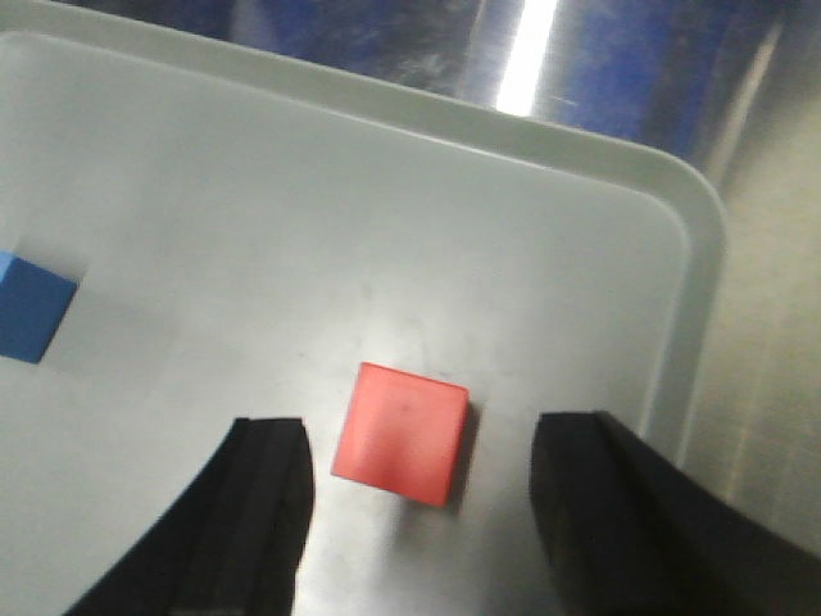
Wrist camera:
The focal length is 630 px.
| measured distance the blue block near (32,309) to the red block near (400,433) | 15 cm |
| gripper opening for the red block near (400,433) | 4 cm |
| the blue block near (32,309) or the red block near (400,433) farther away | The blue block |
